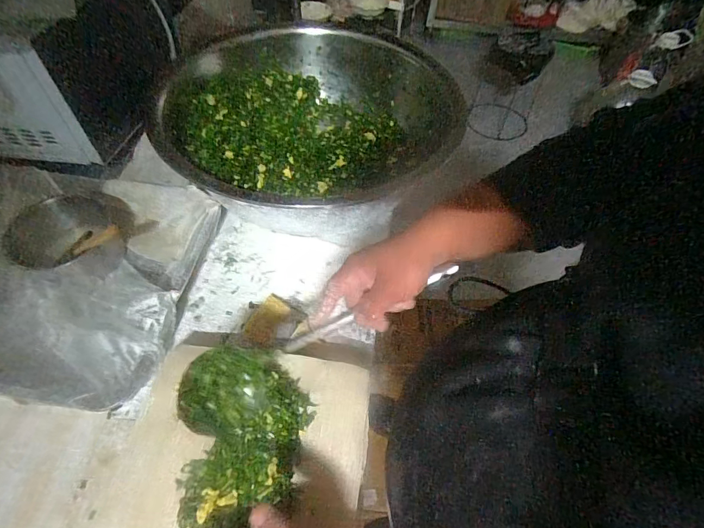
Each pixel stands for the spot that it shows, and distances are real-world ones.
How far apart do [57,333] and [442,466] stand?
579 mm

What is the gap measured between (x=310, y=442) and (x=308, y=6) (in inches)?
59.12

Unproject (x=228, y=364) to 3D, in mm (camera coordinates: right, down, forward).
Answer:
(-139, 114, 446)

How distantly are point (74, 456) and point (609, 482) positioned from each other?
616 mm

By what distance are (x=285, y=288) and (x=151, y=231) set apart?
0.282m

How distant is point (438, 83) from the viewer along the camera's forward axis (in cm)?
83.8

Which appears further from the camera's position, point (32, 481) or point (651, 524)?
point (32, 481)

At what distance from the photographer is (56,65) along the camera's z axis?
65.2 centimetres

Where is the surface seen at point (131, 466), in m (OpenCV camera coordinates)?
(-0.259, 0.238, 0.465)

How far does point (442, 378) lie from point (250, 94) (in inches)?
26.01

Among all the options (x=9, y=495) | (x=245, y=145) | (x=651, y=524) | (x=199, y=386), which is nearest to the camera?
(x=651, y=524)

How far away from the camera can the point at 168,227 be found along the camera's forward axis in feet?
2.413

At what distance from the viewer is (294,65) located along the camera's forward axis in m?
0.945

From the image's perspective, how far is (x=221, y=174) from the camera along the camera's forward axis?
0.671 meters

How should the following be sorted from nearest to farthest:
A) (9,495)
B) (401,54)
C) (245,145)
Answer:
(9,495)
(245,145)
(401,54)

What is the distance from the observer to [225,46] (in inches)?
34.07

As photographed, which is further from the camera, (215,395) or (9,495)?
(9,495)

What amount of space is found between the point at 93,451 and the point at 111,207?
0.419 meters

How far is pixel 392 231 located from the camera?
0.735 metres

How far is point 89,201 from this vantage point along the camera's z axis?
0.710m

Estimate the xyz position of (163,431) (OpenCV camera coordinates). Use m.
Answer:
(-0.232, 0.207, 0.488)

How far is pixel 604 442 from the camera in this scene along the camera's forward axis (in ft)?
1.247

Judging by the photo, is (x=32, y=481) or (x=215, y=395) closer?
(x=215, y=395)
